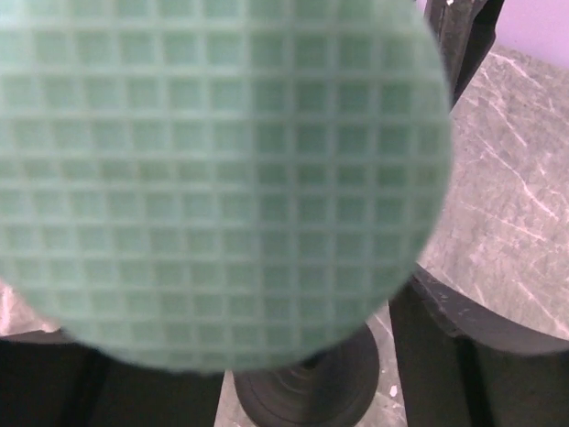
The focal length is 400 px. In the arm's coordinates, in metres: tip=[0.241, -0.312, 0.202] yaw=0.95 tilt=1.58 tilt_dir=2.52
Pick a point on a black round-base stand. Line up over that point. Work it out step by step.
Black round-base stand: at (316, 394)
Going straight down, the gripper lands at: (312, 386)
Offset right in the picture ≈ 0.003 m
Offset up in the picture ≈ -0.005 m
Picture right, in the arm's axes = (cos(yaw), sin(yaw)) = (cos(0.95), sin(0.95)) = (0.582, 0.813)
Picture up, in the arm's axes = (-sin(yaw), cos(yaw)) = (-0.813, 0.582)
Move = offset right × picture right + offset up × picture up = 0.003 × (0.582, 0.813) + (-0.005) × (-0.813, 0.582) = (0.006, 0.000) m
New position = tip + move = (0.241, -0.312) + (0.006, 0.000) = (0.247, -0.312) m
Distance to move = √(0.006² + 0.000²) = 0.006 m
Lined up before moving (within 0.02 m)? 0.006 < 0.02, so yes
